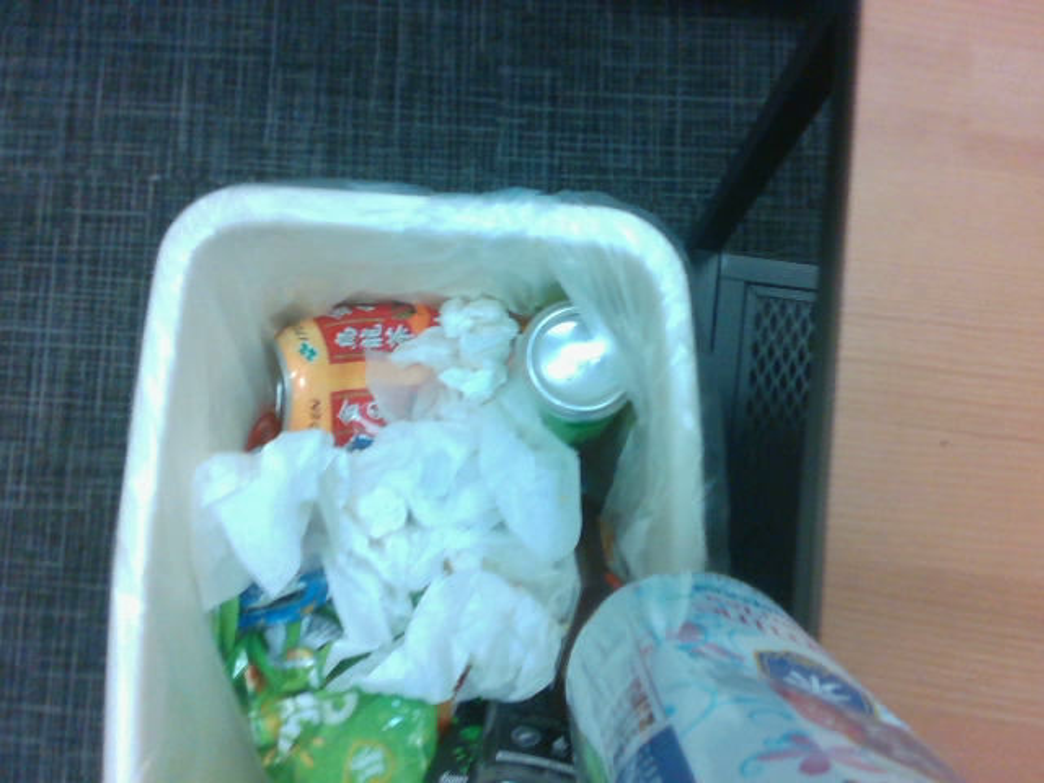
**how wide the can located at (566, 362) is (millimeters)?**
40

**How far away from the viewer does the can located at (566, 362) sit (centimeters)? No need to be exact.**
44

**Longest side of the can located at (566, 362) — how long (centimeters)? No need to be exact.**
6

